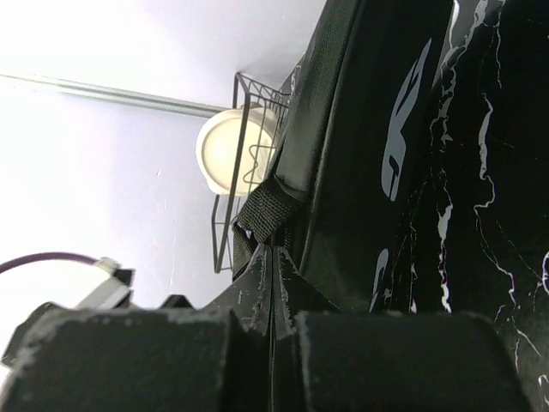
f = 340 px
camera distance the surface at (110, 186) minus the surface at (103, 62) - 5.8 inches
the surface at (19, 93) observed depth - 32.6 inches
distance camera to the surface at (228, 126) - 25.7 inches
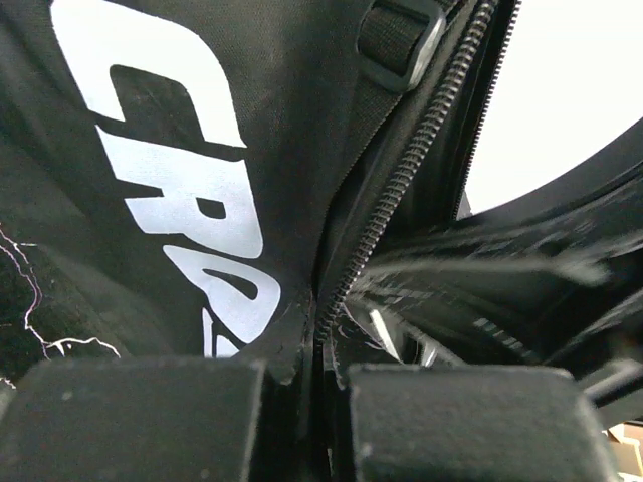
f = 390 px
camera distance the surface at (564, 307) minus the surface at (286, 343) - 1.3 inches
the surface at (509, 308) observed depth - 5.3 inches
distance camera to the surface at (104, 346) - 9.9 inches
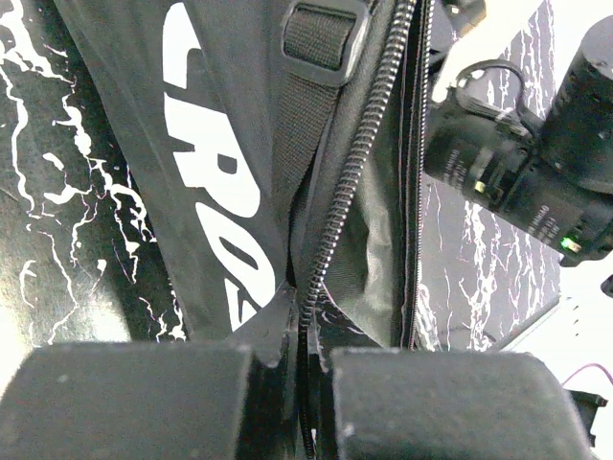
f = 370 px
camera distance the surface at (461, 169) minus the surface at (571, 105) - 2.8 inches
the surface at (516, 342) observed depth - 23.1 inches
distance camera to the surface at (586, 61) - 5.7 inches
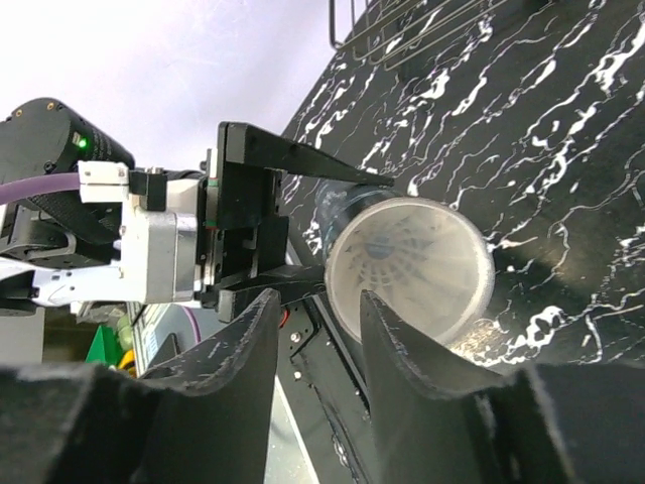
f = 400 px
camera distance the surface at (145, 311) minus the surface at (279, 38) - 14.9 inches
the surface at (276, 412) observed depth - 23.3 inches
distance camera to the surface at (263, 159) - 8.9 inches
